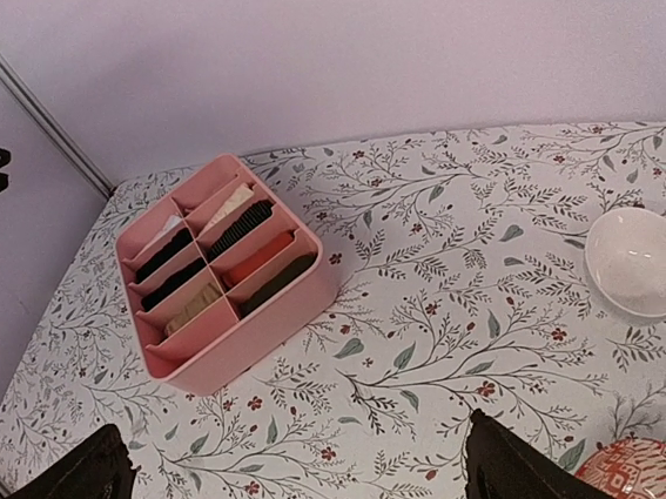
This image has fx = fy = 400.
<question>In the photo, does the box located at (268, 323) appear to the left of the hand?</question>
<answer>Yes</answer>
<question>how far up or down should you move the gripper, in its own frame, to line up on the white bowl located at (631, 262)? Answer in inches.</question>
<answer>Down: 2.1in</answer>
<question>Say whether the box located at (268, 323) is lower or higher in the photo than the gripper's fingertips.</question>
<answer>Higher</answer>
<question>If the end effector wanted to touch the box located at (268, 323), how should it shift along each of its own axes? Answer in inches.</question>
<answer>Left: 1.0in, down: 6.3in, forward: 10.7in</answer>
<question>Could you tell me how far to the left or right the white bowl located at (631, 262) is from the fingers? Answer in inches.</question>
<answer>Right: 13.0in</answer>
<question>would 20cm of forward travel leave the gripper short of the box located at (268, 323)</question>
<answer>Yes</answer>
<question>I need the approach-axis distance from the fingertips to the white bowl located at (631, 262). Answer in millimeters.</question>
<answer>193mm</answer>
